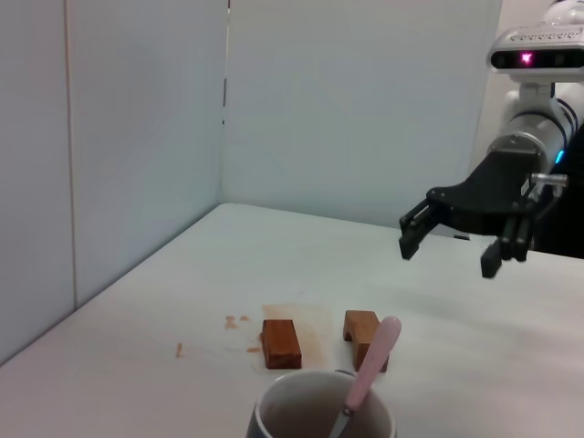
- the block at x=280, y=346 real width: 34 millimetres
- deeper of the block at x=280, y=346 and the cup at x=301, y=405: the block
- spatial distance the block at x=280, y=346 to the cup at x=301, y=405: 160 millimetres
